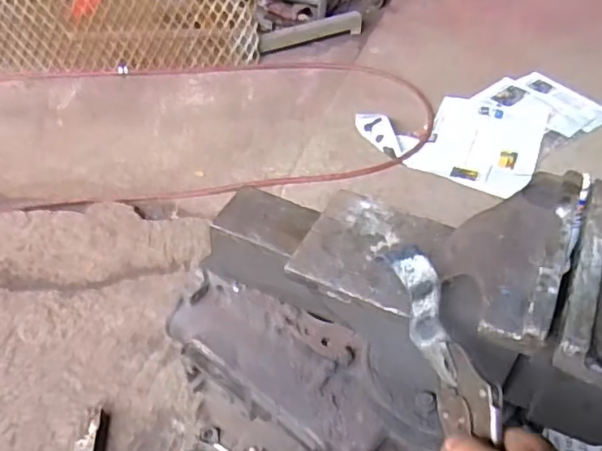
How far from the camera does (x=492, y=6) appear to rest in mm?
2145

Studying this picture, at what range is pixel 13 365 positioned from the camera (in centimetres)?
105.0

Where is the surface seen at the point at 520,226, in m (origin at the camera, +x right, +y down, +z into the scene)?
(0.182, 0.001, 0.504)

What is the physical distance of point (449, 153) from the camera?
1.540 m

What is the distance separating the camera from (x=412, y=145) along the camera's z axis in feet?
5.076

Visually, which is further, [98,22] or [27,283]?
[98,22]

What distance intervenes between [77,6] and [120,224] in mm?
765

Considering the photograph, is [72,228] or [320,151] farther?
[320,151]

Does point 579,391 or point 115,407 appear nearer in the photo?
point 579,391

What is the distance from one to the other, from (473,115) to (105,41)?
1.063 m

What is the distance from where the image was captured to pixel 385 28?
2058 mm

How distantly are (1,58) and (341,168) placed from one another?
1089mm

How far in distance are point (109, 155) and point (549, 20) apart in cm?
149.8

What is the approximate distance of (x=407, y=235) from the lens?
1.967 ft

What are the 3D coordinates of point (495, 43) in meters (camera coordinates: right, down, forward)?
(0.627, -0.588, 1.972)

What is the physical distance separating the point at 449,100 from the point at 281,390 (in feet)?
4.036

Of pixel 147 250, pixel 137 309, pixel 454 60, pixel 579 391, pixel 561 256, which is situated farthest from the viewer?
pixel 454 60

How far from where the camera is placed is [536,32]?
2.003 meters

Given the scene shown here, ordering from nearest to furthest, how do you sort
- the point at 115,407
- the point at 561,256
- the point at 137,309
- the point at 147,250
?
1. the point at 561,256
2. the point at 115,407
3. the point at 137,309
4. the point at 147,250

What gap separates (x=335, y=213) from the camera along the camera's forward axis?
614 mm

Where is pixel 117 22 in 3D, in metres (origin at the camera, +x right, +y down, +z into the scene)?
(-0.517, -0.571, 1.713)

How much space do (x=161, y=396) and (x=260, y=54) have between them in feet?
3.870

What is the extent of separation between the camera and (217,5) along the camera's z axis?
1.714 metres
